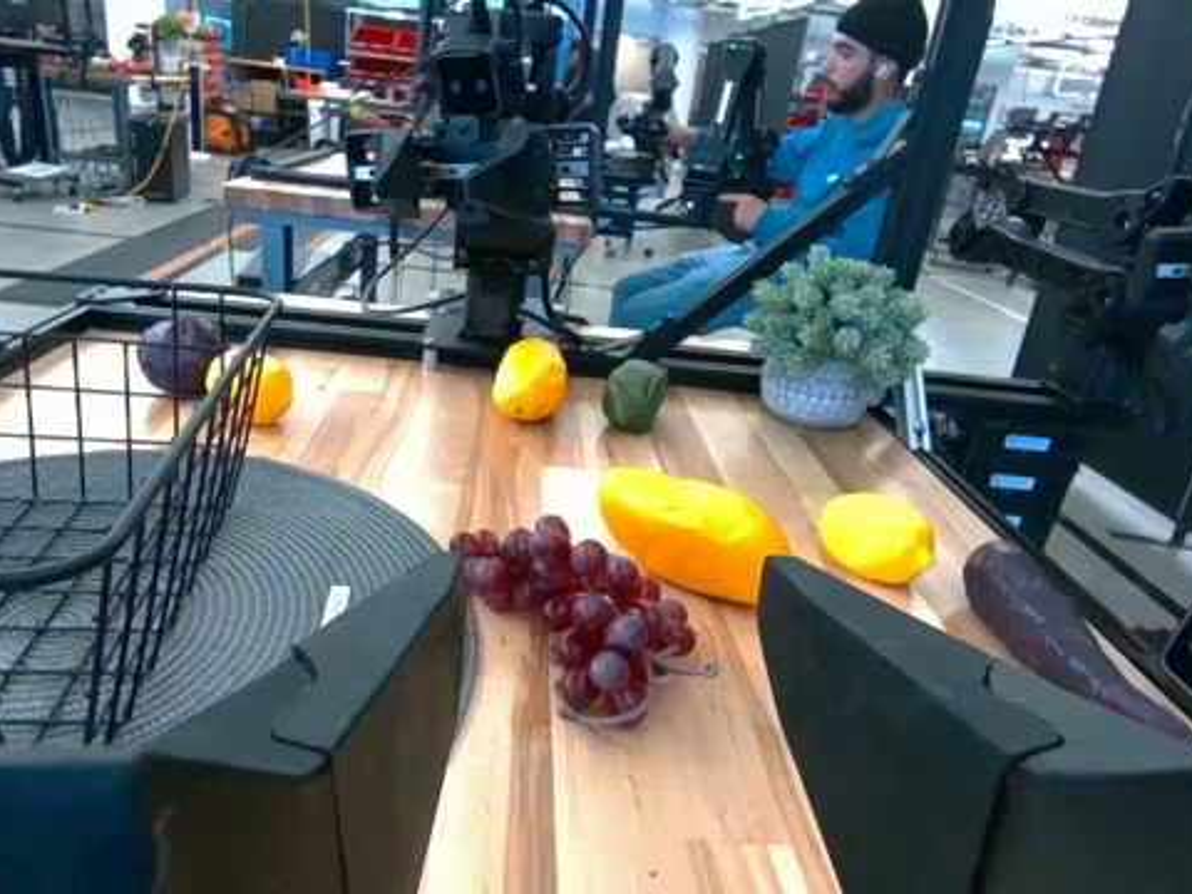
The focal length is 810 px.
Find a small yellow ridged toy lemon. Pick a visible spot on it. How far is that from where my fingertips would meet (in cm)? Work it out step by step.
Where the fingertips would meet: pixel (629, 595), depth ≈ 11.0 cm
Small yellow ridged toy lemon: pixel (877, 535), depth ≈ 46.7 cm
Forward = object depth - fingertip depth = 46.7 - 11.0 = 35.7 cm
Right of the fingertips ≈ 17.8 cm
Down from the fingertips ≈ 2.8 cm
Straight-line distance = √(forward² + right² + down²) = √(35.7² + 17.8² + 2.8²) = 40.0 cm
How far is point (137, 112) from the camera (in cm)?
427.9
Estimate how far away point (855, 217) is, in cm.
75.9
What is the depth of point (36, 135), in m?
4.338
